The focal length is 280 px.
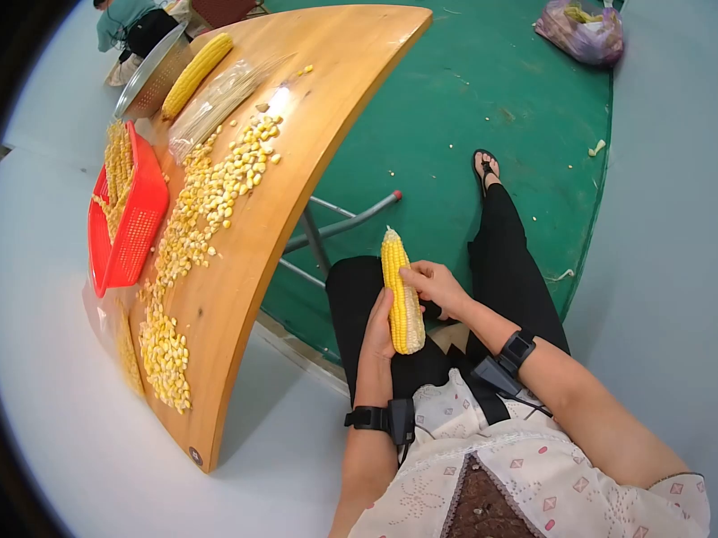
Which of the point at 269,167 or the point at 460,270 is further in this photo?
the point at 460,270

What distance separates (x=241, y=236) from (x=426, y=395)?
33.6 centimetres

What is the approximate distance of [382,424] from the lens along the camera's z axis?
0.35m

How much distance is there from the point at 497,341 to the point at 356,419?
233mm

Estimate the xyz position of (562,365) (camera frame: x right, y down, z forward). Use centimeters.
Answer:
(25.2, 12.5, 26.3)

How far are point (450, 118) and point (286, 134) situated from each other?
93.2 cm

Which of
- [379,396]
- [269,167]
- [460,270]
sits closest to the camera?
[269,167]

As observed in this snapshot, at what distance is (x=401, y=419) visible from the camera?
0.34 meters

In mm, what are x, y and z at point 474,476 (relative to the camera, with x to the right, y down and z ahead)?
(95, 191, 182)

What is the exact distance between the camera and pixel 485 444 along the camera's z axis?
218 mm

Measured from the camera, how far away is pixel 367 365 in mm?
407

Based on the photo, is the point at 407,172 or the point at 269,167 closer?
the point at 269,167

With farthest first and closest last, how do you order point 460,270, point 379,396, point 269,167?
point 460,270
point 379,396
point 269,167

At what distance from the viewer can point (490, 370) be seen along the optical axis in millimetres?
318

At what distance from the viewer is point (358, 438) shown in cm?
34.2

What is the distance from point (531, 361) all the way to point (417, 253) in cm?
68.0

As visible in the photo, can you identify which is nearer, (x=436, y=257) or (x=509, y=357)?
(x=509, y=357)

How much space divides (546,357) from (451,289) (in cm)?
16.6

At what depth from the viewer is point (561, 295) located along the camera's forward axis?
795mm

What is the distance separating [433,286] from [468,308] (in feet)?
0.19

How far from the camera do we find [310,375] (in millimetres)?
832

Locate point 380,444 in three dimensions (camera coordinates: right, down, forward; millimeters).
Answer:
(21, 247, 333)

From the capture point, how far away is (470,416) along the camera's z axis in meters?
0.30
